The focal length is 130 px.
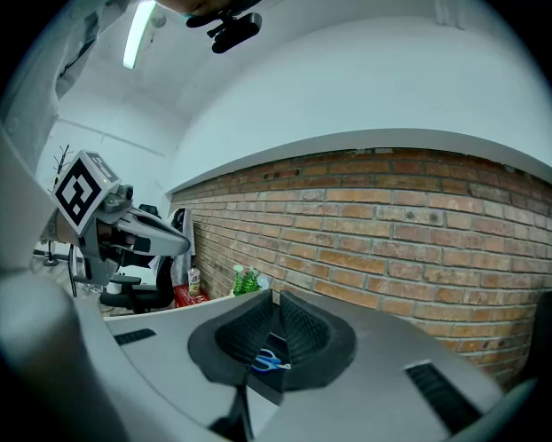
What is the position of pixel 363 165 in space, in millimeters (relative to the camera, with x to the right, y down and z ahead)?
(346, -220, 453)

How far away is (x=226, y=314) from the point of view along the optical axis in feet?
0.21

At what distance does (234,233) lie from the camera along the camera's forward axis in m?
0.81

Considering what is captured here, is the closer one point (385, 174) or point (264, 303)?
point (264, 303)

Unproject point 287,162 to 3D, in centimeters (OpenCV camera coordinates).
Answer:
(6.3, -30.6, 66.9)

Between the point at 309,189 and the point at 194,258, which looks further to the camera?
the point at 194,258

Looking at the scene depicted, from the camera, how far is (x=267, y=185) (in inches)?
28.51

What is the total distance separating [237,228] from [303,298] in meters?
0.76

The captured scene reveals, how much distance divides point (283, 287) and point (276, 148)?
0.61 meters

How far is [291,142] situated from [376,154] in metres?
0.34

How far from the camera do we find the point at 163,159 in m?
2.04

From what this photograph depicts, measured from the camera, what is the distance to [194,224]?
1.21 metres

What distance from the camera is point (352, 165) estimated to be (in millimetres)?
477

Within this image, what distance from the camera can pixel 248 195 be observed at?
806mm

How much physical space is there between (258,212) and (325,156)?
43.7 cm

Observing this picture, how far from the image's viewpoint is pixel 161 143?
1961 mm

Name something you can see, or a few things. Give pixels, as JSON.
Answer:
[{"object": "scissors", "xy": [269, 361]}]

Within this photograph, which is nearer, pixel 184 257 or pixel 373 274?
pixel 373 274
